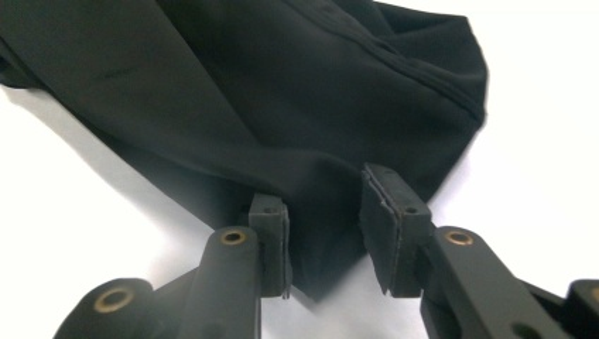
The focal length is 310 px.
estimated depth of the spot at 38,213: 4.7 inches
depth of the spot at 14,123: 5.4 inches
the spot at 67,125 z-depth: 5.2 inches
camera range to the spot at 376,137: 5.0 inches
the spot at 349,54 distance to camera: 5.0 inches
